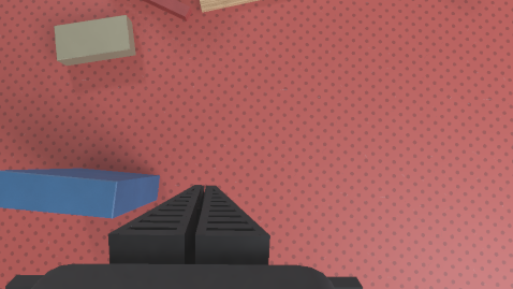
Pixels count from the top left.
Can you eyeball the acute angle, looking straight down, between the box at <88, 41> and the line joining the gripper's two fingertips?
about 10°
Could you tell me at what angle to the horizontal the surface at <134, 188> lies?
about 90°
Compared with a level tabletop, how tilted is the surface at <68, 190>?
about 0°
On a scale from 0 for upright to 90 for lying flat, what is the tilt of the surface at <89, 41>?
about 90°
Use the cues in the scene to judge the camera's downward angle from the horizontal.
about 85°
